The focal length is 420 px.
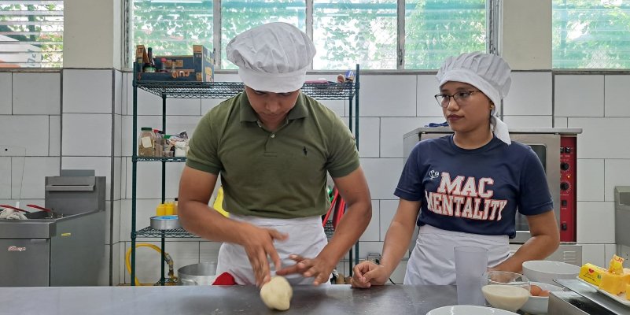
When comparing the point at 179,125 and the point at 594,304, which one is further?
the point at 179,125

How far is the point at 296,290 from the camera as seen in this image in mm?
1075

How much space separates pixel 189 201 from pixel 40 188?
2.17m

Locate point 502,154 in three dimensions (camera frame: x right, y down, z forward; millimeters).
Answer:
(596, -9, 1345)

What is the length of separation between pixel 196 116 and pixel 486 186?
210 centimetres

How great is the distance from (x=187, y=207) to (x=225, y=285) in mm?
253

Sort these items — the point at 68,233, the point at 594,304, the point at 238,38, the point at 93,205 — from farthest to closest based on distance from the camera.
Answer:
the point at 93,205 → the point at 68,233 → the point at 238,38 → the point at 594,304

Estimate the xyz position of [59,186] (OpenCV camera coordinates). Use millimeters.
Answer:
(-1627, 183, 2699)

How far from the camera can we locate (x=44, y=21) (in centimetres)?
295

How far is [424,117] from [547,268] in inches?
77.9

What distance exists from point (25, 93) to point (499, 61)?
9.59 feet

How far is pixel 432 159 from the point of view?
1.42 meters

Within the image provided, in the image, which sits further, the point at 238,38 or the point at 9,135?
the point at 9,135

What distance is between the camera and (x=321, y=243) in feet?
4.51

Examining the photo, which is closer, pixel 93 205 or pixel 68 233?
pixel 68 233

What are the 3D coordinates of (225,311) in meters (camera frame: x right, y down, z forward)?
(-0.20, 0.33, 0.92)

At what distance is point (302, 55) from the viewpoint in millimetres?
1195

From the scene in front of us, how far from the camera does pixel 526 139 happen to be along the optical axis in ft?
7.55

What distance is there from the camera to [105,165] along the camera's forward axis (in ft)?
9.14

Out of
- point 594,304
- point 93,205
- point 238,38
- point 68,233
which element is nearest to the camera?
point 594,304

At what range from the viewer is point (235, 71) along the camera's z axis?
2.93 metres

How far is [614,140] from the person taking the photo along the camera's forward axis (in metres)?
2.80

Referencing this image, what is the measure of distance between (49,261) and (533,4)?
322cm
